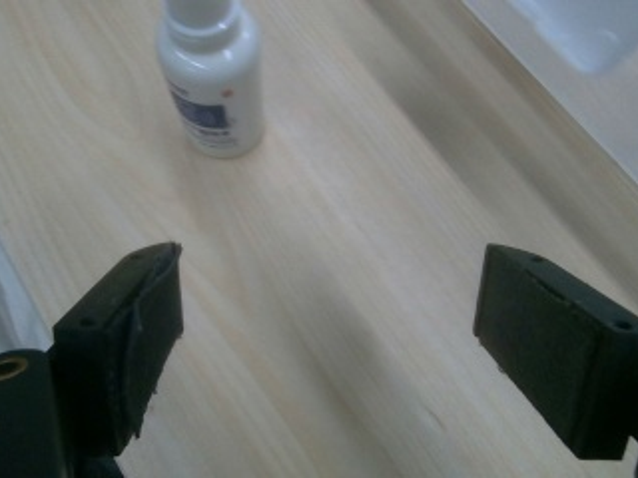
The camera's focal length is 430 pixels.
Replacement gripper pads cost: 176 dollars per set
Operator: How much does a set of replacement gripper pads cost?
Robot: 176 dollars
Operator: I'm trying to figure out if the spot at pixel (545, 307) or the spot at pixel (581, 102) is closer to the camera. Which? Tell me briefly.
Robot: The spot at pixel (545, 307).
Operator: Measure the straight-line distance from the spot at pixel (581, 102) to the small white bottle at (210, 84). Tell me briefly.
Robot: ~155 mm
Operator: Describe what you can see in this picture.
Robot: A white plastic bottle with a dark blue patch on its label stands on a light wood-grain surface, with the two dark jaws of my gripper in the foreground and part of a pale, translucent item at the top right.
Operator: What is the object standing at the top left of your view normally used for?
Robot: It is normally used for holding small contents such as pills or tablets.
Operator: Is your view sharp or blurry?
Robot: It is somewhat blurry, and the print on the label can't be read clearly.
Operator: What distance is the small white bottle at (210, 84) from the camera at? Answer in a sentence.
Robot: I'd say 121 mm.
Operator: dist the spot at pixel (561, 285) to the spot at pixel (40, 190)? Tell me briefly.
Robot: Just about 168 mm.
